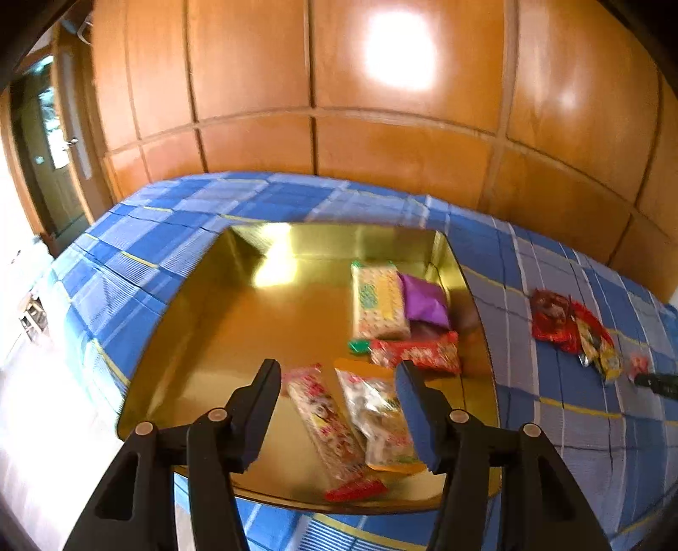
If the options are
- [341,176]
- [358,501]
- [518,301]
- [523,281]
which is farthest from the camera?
[341,176]

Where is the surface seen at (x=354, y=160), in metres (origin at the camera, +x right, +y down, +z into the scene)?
(0.036, -0.287, 0.500)

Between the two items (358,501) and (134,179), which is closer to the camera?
(358,501)

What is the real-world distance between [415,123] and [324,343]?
0.434 metres

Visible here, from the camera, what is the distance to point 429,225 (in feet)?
1.256

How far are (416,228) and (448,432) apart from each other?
250 mm

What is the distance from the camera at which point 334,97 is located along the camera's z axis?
41.3 cm

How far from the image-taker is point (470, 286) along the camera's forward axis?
0.291 metres

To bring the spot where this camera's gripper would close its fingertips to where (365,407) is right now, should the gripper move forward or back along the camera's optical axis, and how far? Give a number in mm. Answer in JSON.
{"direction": "forward", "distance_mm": 28}

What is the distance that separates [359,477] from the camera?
137 millimetres

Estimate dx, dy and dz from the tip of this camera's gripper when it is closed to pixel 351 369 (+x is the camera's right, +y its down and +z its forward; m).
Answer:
(0.010, 0.016, 0.044)

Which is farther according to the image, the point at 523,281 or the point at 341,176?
the point at 341,176

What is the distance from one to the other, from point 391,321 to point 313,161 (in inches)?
17.98

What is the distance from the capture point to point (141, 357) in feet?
0.557

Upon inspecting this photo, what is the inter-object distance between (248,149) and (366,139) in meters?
0.308

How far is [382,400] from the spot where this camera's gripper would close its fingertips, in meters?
0.054

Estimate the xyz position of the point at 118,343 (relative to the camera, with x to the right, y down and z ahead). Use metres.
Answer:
(-0.266, 0.059, 0.230)

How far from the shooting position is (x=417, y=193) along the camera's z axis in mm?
497

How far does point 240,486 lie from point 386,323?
187mm

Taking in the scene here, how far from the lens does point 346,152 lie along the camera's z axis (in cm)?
49.3

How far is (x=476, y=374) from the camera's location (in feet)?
0.581

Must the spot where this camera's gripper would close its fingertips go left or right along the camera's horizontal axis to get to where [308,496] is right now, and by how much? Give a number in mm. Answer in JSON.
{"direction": "left", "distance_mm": 21}

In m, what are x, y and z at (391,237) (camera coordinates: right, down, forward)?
(0.064, -0.067, 0.295)

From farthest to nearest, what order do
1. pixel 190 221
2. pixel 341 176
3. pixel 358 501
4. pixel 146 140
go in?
1. pixel 146 140
2. pixel 341 176
3. pixel 190 221
4. pixel 358 501

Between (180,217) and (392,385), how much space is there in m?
0.499

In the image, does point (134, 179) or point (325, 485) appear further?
point (134, 179)

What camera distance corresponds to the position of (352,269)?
0.289 metres
